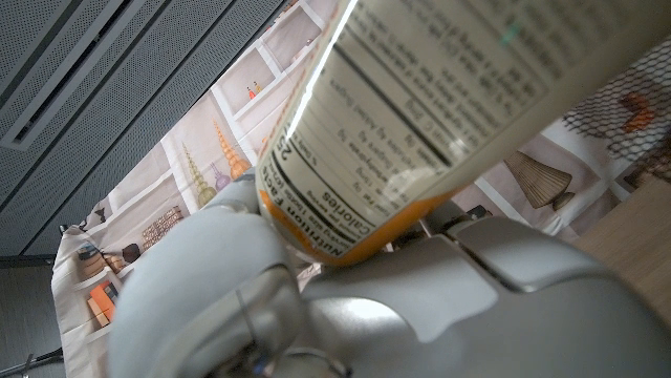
How far does the bottle at <439, 117> lie from the point of view of this shot, in meters?
Answer: Around 0.053 m.
How far does point <53, 161> lie from the point of view of this shot, in meters?
Answer: Around 1.160 m.
How far does point <216, 51> lie from the point of view of this shot, in meters?
Answer: Around 1.283 m.
How far does point <304, 46> lie from the point of view of this shot, in meters?
Answer: Around 0.645 m.
How far does point <163, 230> lie from the point of view of this shot, in meters?
Answer: Around 0.640 m.
How far does point <536, 207> lie from the point of view of this shot, in meters?
Answer: Around 0.425 m.
Which one is more in the foreground, point <599, 227> or point <160, 112>?
Answer: Point <599, 227>.
If I drew a straight line from point <216, 51> to point <53, 161>, how long would it be, in meters?
Answer: Around 0.946 m.
